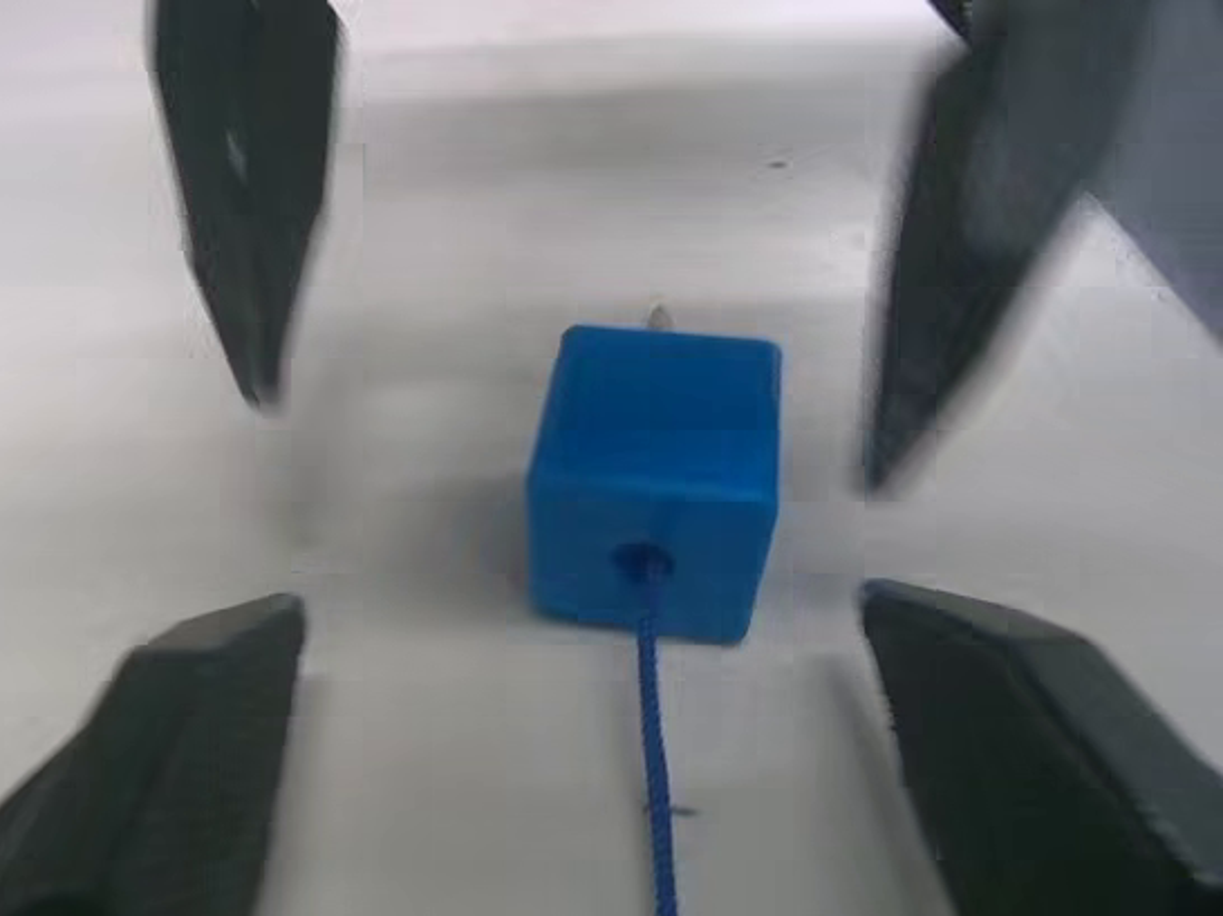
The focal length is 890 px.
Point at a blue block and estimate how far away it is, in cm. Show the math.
Position in the image: (657, 442)
Endpoints: (530, 471), (778, 495)
Span in pixels = sqrt((778 - 530)^2 + (495 - 471)^2) = 249 px
Real span ≈ 2.8 cm
Distance = focal length * real span / span in pixels = 890 * 2.8 / 249 = 10.0 cm
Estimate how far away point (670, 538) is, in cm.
10.5
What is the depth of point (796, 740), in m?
0.107
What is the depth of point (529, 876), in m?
0.098
